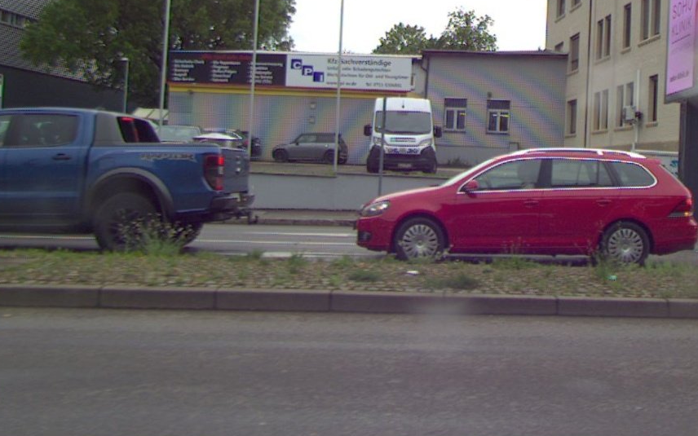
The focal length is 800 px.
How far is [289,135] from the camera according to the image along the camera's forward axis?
124ft

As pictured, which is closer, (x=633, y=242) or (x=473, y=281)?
(x=473, y=281)

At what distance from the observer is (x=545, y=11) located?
148 ft

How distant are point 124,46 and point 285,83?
2375 cm

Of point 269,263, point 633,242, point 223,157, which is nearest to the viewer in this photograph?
point 269,263

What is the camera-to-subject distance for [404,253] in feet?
32.4

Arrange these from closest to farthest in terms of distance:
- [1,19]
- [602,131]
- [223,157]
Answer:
1. [223,157]
2. [602,131]
3. [1,19]

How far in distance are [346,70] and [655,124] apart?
52.3 feet

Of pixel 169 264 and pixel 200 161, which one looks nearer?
pixel 169 264

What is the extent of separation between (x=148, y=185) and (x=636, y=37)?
2523cm

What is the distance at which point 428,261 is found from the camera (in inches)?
330

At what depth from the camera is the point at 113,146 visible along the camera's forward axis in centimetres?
1041

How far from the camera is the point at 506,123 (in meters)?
42.1

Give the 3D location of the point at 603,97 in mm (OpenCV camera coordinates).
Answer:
(11290, -5092, 34198)

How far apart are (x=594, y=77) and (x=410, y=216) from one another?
2842 centimetres

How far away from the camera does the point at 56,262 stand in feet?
27.6

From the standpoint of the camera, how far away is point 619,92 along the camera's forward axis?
32.3 meters

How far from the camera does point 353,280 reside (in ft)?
24.6

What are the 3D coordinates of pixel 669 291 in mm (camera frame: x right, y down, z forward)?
(2981, 669, 7227)

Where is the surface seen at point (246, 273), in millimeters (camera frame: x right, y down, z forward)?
(-945, 492, 7897)

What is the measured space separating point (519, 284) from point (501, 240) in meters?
2.48

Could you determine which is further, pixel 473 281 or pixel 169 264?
pixel 169 264

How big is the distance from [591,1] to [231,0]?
33.4m
